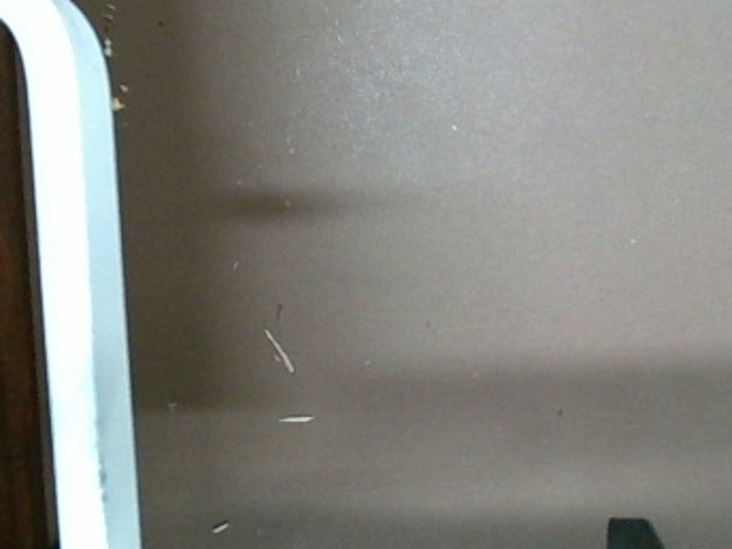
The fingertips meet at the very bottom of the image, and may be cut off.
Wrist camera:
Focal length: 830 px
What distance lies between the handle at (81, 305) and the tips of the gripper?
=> roughly 77 mm
